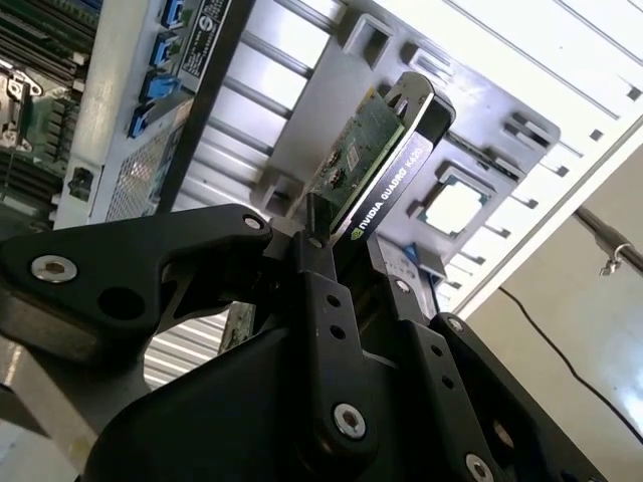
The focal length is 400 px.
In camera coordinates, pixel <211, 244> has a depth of 95 mm.
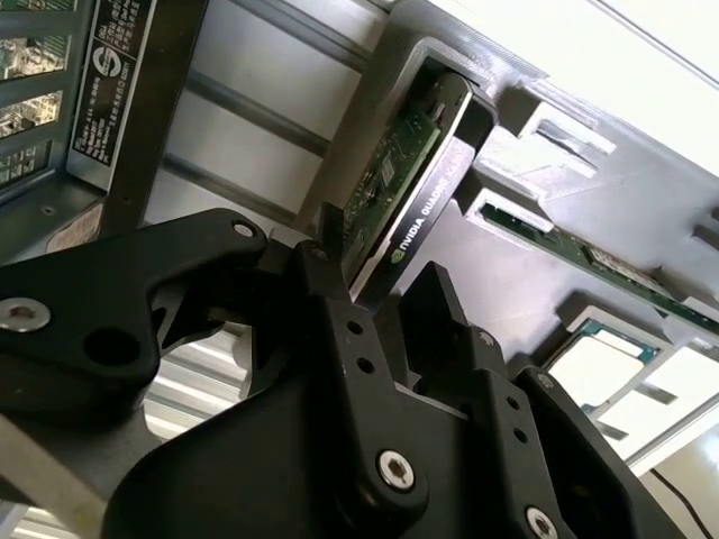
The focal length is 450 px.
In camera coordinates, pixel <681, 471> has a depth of 1384 mm.
